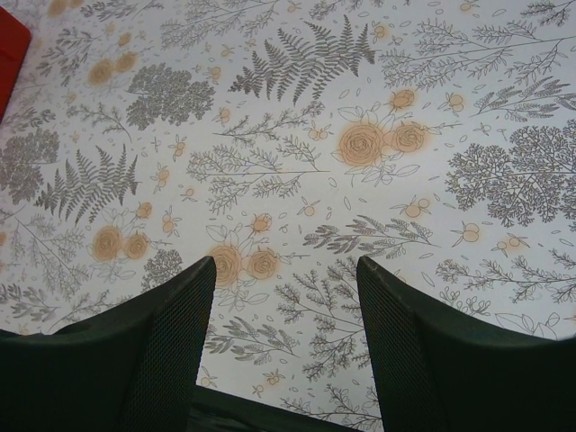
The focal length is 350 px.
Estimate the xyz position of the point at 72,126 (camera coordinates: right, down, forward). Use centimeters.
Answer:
(-28.0, -12.1, 45.3)

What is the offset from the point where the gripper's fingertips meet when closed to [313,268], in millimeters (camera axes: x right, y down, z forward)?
(23, 23, 159)

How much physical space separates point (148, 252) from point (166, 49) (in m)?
0.25

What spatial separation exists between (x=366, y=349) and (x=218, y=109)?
0.28m

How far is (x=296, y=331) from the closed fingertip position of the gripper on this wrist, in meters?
0.17

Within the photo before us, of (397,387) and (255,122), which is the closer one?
(397,387)

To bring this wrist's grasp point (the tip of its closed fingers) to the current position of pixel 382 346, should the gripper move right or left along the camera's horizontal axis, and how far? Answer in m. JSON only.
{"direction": "right", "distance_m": 0.031}

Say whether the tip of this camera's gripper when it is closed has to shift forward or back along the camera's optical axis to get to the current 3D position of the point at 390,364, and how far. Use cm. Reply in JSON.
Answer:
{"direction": "back", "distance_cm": 4.6}

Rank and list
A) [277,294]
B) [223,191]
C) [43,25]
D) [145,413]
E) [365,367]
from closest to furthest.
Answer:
1. [145,413]
2. [365,367]
3. [277,294]
4. [223,191]
5. [43,25]

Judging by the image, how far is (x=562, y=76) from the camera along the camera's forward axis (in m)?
0.28

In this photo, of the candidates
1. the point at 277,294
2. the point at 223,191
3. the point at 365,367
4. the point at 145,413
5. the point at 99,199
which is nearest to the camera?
the point at 145,413

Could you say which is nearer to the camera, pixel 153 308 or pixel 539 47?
pixel 153 308

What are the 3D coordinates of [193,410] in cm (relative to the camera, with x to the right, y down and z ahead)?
(-8.4, 16.9, 31.0)

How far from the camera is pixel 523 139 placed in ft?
0.92

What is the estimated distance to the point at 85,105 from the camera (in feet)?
1.50

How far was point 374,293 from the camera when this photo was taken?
0.12m

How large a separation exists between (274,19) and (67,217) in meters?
0.33

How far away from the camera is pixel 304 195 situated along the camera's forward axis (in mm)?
328

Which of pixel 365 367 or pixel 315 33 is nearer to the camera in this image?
pixel 365 367

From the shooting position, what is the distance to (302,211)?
0.33 m

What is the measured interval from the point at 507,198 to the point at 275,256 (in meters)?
0.20

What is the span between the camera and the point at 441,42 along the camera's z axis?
1.062ft

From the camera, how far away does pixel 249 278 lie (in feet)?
1.06

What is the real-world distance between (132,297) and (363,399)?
0.790 ft

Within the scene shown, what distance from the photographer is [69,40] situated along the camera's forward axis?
502 millimetres

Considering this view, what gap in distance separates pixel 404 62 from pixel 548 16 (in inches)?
4.72

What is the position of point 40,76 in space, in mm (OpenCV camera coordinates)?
(-356, -207, 502)
